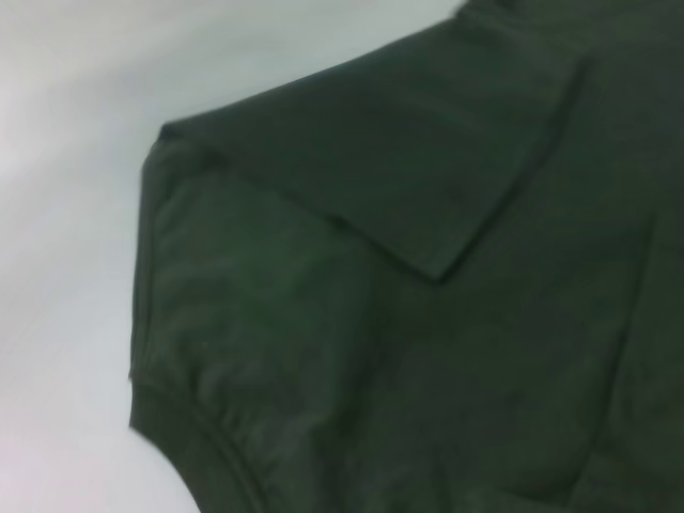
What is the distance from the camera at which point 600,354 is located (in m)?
0.30

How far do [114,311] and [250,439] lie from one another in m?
0.12

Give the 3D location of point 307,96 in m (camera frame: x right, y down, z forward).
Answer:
(-0.026, -0.104, 0.417)

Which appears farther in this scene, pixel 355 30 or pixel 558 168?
pixel 355 30

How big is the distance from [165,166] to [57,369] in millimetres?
136

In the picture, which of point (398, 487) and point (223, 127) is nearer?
point (398, 487)

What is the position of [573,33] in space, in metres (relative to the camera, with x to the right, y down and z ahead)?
(0.142, -0.142, 0.411)

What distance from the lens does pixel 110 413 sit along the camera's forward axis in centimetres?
32.5

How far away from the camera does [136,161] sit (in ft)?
1.39

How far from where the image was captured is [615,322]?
0.30m

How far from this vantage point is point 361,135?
1.288 feet

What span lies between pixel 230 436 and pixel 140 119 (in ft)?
0.81

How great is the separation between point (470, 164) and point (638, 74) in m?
0.12

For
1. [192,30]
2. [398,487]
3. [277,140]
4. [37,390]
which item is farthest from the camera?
[192,30]

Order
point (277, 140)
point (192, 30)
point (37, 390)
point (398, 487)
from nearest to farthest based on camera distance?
point (398, 487)
point (37, 390)
point (277, 140)
point (192, 30)

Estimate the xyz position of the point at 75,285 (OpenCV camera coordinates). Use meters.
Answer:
(-0.157, 0.015, 0.375)

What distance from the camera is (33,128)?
1.514 feet

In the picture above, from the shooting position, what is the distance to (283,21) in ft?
1.56

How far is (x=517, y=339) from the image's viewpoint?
1.004 ft

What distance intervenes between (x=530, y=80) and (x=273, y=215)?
0.17m

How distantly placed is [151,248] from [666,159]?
0.948 ft

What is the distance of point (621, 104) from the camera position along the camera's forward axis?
374mm

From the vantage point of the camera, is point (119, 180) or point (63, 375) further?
point (119, 180)
